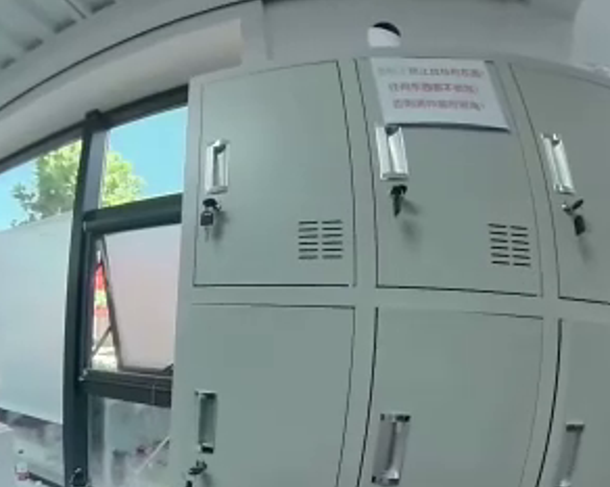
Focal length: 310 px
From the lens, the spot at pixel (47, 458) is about 117.1 centimeters away.
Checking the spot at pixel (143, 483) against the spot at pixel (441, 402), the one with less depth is the spot at pixel (441, 402).
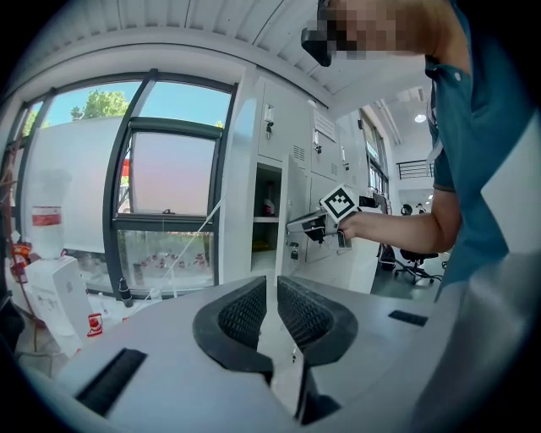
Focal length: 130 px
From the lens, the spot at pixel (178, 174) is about 98.0 centimeters away.
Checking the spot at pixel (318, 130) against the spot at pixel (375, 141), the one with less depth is the spot at pixel (318, 130).
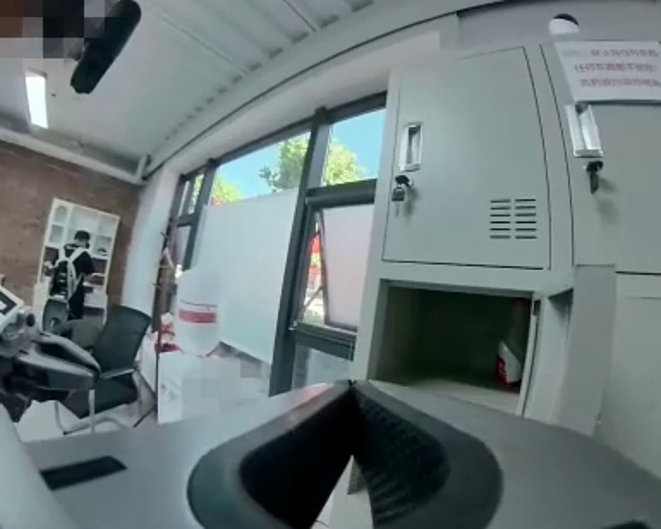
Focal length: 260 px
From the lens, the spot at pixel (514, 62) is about 33.8 centimeters away.
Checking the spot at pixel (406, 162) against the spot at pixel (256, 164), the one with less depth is the spot at pixel (406, 162).
